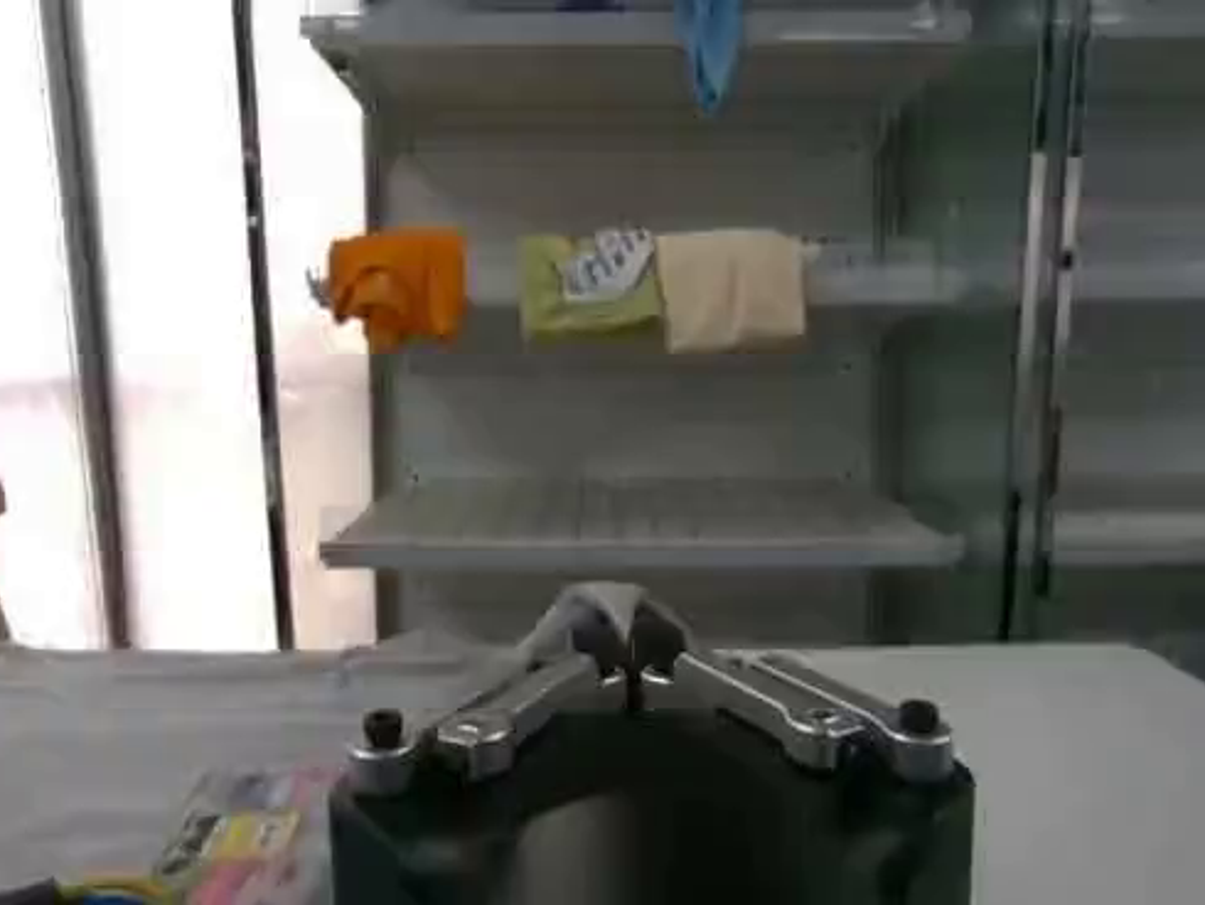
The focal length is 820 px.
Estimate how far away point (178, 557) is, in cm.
181.9
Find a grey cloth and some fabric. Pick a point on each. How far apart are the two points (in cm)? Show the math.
Grey cloth: pixel (13, 778), depth ≈ 43.6 cm
Fabric: pixel (729, 269), depth ≈ 109.0 cm
Gap across the image ≈ 65.2 cm
Depth gap = 109.0 − 43.6 = 65.4 cm
Total distance = √(gap across the image² + depth gap²) = √(65.2² + 65.4²) = 92.3 cm
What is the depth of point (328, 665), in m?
0.581
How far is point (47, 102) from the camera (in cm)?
168.1
